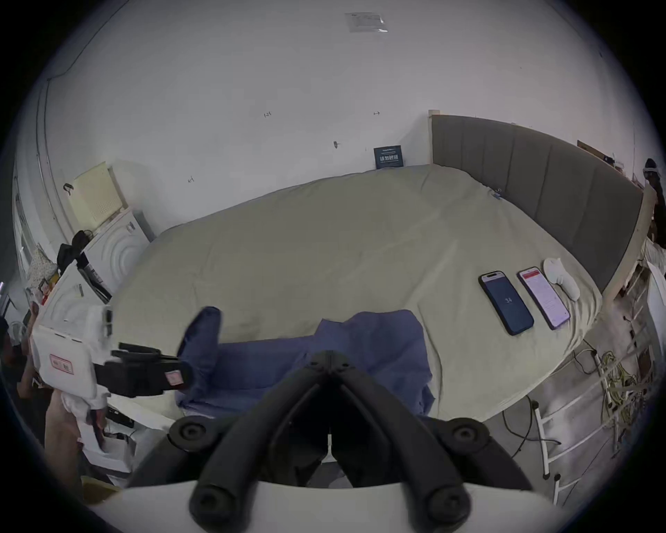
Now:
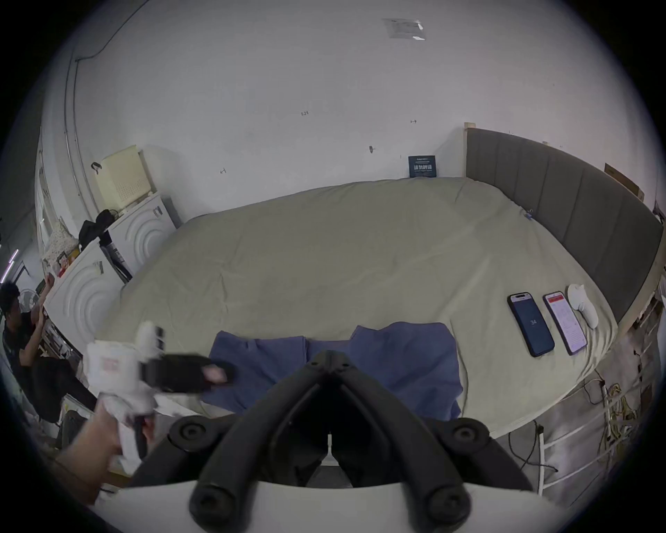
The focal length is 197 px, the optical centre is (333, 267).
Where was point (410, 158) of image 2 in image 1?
[376, 150]
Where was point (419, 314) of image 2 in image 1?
[386, 303]
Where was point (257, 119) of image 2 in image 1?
[221, 125]
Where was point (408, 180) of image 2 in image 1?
[374, 172]
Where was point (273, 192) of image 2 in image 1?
[242, 196]
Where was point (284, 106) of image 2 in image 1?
[246, 109]
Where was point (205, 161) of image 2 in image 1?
[173, 171]
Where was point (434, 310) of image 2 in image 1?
[401, 297]
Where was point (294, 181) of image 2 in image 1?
[261, 183]
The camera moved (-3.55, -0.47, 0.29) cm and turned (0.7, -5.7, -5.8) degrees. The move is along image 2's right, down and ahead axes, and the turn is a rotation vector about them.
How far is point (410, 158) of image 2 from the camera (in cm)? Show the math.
In image 1: (376, 150)
Lens distortion: too large to triangulate
Depth by eye: about 101.5 cm
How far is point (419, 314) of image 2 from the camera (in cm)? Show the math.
In image 1: (386, 303)
Lens distortion: too large to triangulate
Depth by eye: about 34.9 cm
